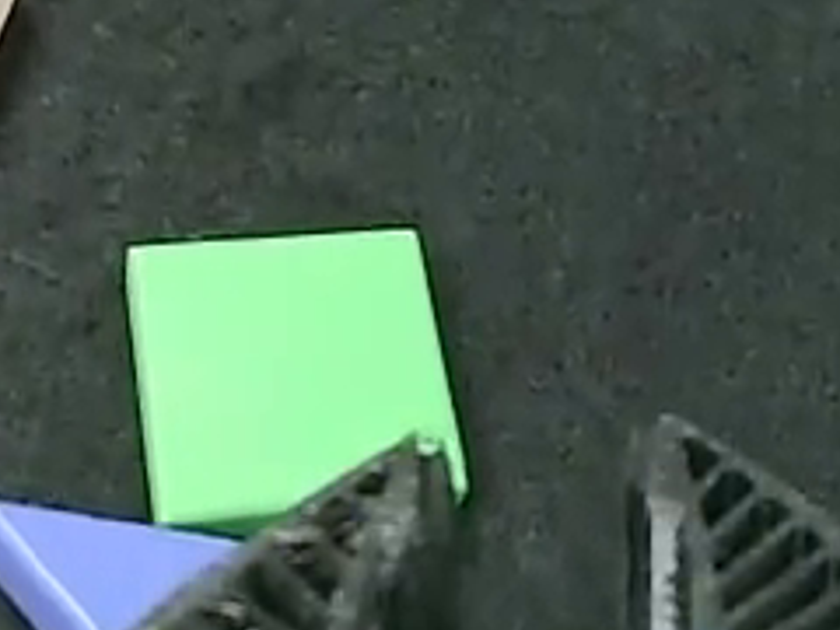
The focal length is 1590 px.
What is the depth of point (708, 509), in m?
0.123
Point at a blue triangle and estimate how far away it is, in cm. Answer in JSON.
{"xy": [85, 579], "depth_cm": 16.2}
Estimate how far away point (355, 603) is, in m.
0.112
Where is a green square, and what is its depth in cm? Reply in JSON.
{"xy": [288, 351], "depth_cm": 18.4}
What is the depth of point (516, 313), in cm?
20.4
